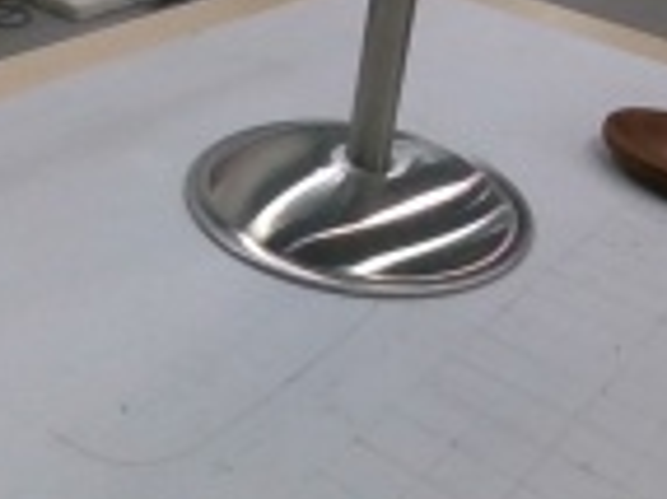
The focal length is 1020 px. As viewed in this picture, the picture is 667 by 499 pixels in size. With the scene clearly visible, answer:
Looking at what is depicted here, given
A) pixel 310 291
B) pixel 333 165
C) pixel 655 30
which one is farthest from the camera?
pixel 655 30

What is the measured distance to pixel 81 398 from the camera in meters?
0.315

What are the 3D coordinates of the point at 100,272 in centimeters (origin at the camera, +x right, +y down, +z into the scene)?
(-8.7, 0.9, 37.4)

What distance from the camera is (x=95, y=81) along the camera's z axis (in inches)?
20.44

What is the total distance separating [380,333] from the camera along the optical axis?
364 millimetres

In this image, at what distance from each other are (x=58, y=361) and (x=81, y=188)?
0.117 m

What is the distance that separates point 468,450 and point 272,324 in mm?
86

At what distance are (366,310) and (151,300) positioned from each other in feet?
0.259

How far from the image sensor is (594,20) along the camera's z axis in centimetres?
72.0

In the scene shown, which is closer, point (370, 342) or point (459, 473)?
point (459, 473)

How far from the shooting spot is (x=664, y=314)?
15.69 inches

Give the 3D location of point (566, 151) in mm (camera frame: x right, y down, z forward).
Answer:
(116, -48, 516)

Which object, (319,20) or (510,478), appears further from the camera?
(319,20)

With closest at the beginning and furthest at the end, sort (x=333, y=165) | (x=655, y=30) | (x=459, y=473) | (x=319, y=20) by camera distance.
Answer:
(x=459, y=473), (x=333, y=165), (x=319, y=20), (x=655, y=30)

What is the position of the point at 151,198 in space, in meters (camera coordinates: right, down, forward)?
(-0.077, -0.021, 0.425)

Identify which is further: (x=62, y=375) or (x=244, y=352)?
(x=244, y=352)

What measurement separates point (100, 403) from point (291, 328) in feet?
0.255

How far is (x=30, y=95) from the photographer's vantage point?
1.626ft

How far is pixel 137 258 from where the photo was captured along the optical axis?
385 mm

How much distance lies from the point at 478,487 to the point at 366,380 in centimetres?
5.6

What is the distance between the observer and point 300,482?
29.6 cm

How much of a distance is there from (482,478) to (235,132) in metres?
0.240

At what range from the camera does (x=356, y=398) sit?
0.332 meters
